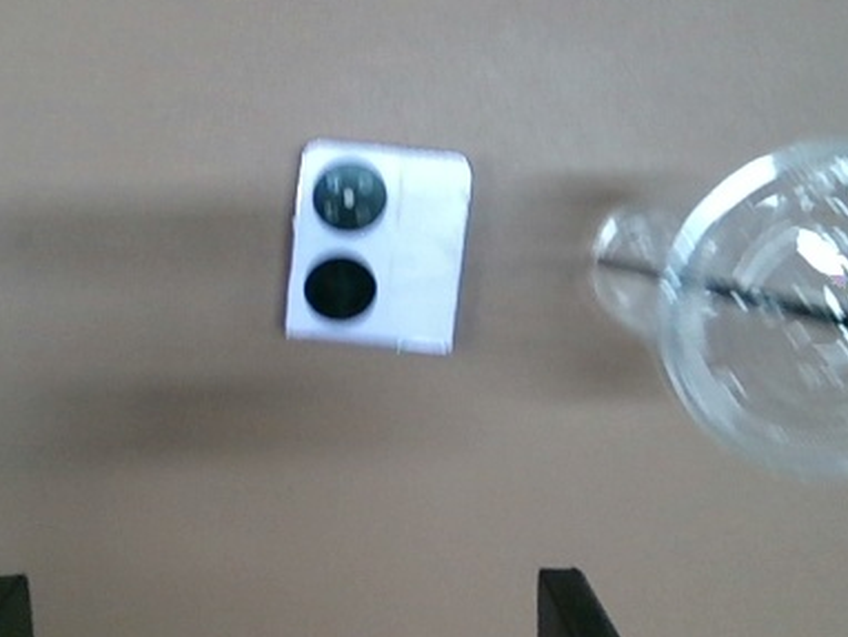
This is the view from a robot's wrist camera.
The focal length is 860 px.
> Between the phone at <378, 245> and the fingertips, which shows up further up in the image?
The phone at <378, 245>
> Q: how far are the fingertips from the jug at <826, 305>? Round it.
Roughly 0.19 m
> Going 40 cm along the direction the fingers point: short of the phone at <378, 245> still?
Nope
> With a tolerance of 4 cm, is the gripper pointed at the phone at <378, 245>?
Nope
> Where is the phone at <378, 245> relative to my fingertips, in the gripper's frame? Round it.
Right 0.03 m; up 0.05 m; forward 0.23 m
